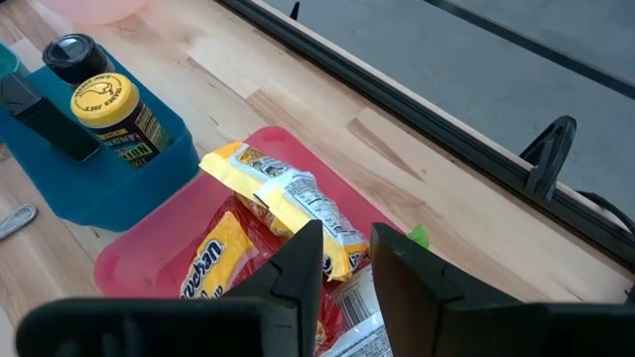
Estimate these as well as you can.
**How far is the yellow-capped bottle near (109,109) beyond where the jaws currently end, along the gripper axis? Roughly is fine. Don't use digits.**
Fifteen centimetres.

**Measure the sideways offset of the yellow-capped bottle near (109,109) from the jaws. Roughly is fine. Don't use digits.**
Seventeen centimetres left.

**Is the fingertip distance to the yellow packet near (288,193) shorter than 5 centimetres?**
No.

